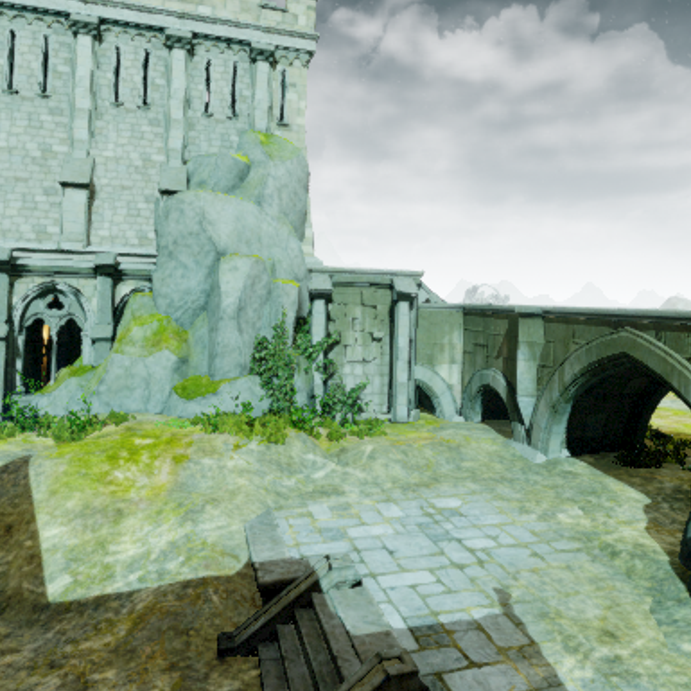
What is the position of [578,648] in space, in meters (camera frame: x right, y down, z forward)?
(3.46, 4.40, 8.87)

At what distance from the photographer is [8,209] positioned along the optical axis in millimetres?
19731

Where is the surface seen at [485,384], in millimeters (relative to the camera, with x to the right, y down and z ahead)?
(5482, 1434, 22423)

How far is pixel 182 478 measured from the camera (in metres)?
15.0

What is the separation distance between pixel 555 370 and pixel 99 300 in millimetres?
15618

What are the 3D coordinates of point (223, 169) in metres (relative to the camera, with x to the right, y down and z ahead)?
(-4.42, -6.48, 20.54)

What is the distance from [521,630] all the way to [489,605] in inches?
31.5

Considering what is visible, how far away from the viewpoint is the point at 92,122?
2028 cm

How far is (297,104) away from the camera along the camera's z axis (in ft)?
72.8

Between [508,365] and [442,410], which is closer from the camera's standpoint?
[508,365]

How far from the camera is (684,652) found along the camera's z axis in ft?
28.7

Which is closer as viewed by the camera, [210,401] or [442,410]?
[210,401]

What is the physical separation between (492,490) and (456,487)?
96 cm

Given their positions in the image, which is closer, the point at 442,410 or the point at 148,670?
the point at 148,670

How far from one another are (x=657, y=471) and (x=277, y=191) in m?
15.7

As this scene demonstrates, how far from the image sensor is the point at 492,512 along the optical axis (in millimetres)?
14336

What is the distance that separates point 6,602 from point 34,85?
1682cm

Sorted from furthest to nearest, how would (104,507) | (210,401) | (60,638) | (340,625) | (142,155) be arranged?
(142,155) → (210,401) → (104,507) → (60,638) → (340,625)

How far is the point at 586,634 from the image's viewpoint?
924cm

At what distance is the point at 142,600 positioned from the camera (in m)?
11.3

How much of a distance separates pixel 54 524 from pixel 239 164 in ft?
43.1

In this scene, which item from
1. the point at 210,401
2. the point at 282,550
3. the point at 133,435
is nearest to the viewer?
the point at 282,550

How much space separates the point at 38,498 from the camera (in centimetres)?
1377
